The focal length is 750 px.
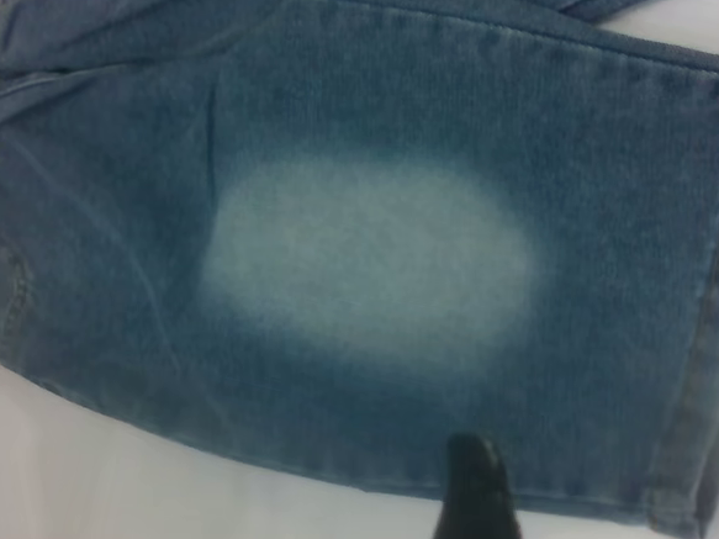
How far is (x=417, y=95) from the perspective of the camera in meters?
0.351

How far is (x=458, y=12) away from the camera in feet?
1.143

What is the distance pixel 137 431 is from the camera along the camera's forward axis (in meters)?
0.402

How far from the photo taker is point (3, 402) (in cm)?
44.7

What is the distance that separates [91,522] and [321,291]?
18.6 centimetres

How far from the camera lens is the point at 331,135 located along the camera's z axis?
1.197 ft

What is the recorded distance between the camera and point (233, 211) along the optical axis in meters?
0.372

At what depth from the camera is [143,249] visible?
388 mm

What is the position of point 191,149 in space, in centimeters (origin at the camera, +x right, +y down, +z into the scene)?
(-8.5, -6.1, 38.3)

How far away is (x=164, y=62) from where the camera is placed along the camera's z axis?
1.306ft

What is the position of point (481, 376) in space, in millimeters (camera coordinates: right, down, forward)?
(53, 46, 323)

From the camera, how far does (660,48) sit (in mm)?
310

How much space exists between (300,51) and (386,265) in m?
0.118

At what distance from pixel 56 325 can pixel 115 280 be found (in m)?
0.045

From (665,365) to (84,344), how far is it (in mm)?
282

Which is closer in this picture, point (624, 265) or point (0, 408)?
point (624, 265)

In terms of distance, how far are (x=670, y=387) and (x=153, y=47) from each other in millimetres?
303

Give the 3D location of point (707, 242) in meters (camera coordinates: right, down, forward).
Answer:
(0.135, -0.010, 0.295)

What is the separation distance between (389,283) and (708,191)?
0.137m

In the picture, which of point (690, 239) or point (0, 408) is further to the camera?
point (0, 408)

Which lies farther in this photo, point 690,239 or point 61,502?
point 61,502
